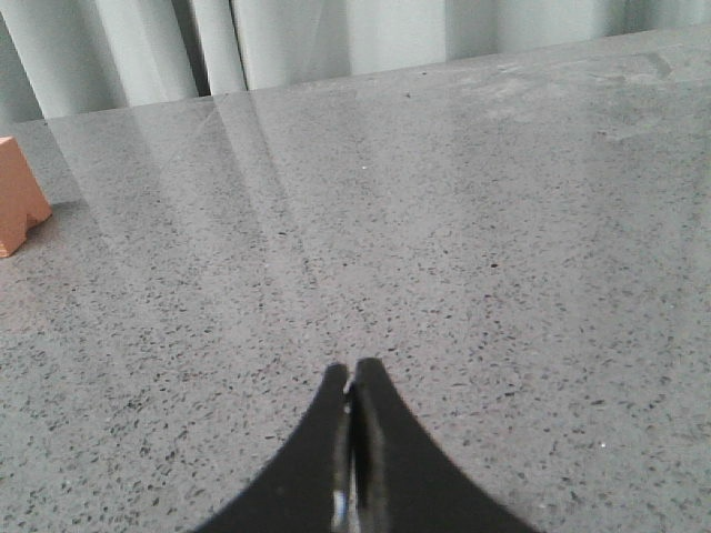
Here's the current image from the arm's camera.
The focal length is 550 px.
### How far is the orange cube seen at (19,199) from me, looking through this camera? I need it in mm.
368 mm

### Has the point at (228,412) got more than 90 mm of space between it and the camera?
yes

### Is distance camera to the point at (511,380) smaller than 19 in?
yes

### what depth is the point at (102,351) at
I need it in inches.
9.9 in

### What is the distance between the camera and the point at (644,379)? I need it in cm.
18.9 cm

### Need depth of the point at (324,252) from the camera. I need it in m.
0.295 m

